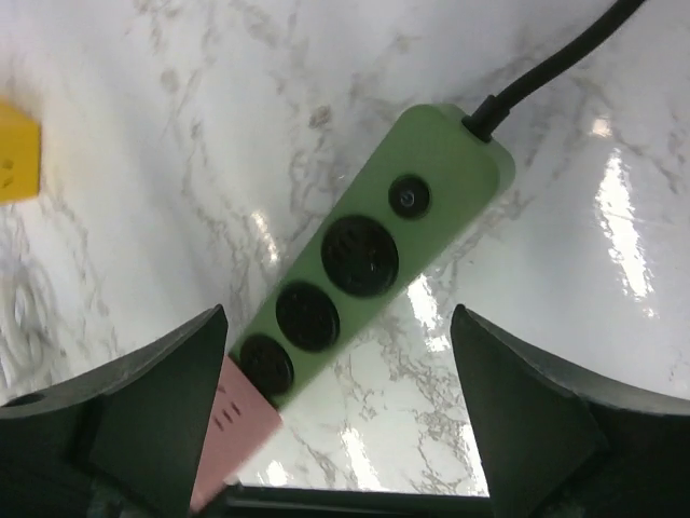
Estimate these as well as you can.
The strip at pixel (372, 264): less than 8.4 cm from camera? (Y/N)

N

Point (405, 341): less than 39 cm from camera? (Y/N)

Y

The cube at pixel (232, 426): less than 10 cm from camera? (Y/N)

N

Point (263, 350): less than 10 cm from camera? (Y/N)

N

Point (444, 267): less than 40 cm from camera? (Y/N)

Y

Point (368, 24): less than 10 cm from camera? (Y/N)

N

